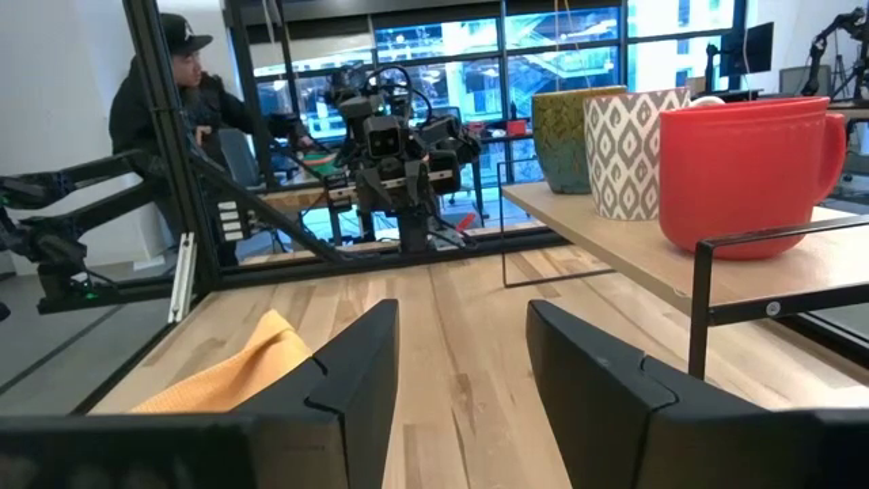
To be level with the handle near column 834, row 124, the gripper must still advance 6.6 inches.
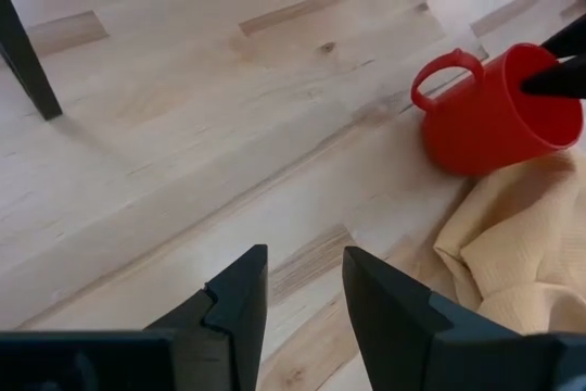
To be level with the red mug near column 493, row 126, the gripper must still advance 7.1 inches.
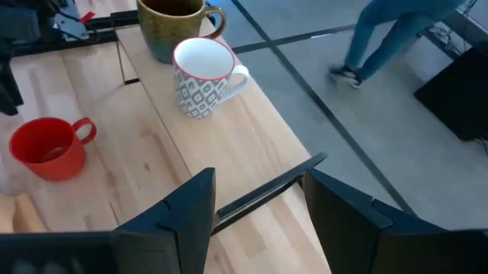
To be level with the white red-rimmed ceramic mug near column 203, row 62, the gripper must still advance 10.1 inches.
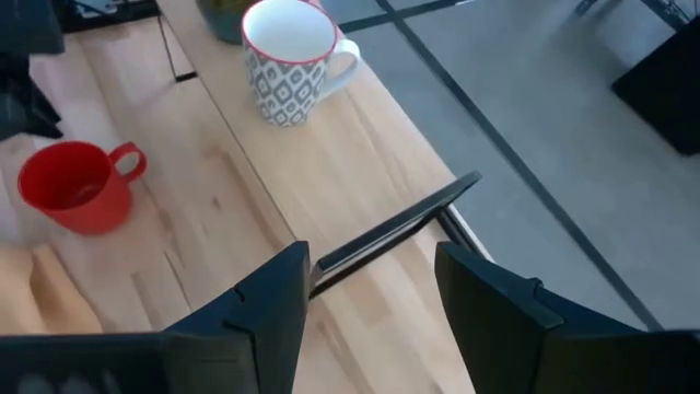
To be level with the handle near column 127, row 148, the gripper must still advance 13.2 inches.
